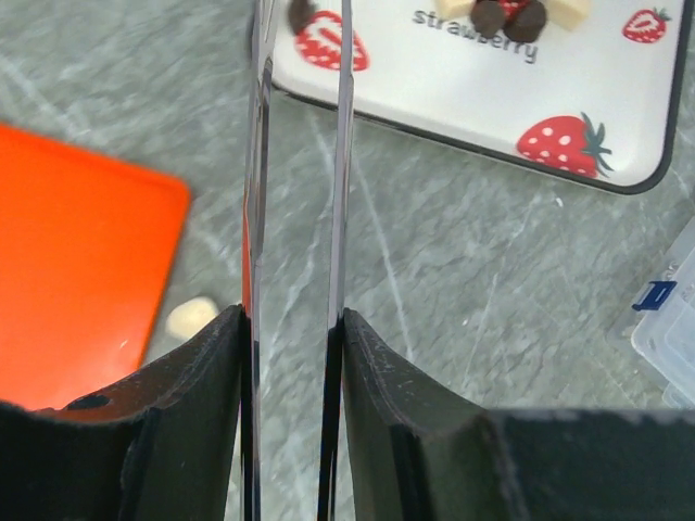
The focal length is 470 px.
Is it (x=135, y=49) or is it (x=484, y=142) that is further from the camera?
(x=484, y=142)

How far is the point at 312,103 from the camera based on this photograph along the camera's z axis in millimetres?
342

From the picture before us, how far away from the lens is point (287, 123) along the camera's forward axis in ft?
1.171

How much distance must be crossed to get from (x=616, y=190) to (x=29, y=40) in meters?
0.462

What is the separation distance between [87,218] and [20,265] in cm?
5.5

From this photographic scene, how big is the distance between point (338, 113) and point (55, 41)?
0.703 feet

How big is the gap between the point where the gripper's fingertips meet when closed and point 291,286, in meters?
0.200

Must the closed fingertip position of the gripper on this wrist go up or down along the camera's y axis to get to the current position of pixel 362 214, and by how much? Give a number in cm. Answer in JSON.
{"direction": "up", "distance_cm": 5.4}

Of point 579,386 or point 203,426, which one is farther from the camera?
point 579,386

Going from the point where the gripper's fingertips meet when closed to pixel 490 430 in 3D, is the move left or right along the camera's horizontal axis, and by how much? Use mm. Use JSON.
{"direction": "right", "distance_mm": 28}

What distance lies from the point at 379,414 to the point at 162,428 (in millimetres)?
32

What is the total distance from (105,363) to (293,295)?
0.140 m

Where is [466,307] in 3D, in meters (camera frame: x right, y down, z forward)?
(0.092, 0.037, 0.373)

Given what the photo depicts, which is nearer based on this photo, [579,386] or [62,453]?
[62,453]

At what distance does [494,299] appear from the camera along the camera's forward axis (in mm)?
379

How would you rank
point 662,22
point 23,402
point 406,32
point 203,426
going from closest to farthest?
point 203,426 < point 23,402 < point 406,32 < point 662,22

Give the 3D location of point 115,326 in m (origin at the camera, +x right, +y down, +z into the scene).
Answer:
(-0.163, 0.046, 0.318)

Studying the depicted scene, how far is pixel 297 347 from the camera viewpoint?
0.344 m

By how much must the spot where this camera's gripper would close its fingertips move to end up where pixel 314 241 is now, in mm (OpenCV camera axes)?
(-8, -33, 205)

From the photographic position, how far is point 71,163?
32.0 centimetres

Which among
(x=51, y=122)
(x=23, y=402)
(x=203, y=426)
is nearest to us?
(x=203, y=426)

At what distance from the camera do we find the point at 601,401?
0.390 m

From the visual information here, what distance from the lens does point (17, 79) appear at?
0.319m

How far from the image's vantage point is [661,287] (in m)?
0.367

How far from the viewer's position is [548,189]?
39.7cm

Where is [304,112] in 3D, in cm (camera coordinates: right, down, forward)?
(-3.4, -11.4, 36.0)

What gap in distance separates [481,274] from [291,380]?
0.556ft
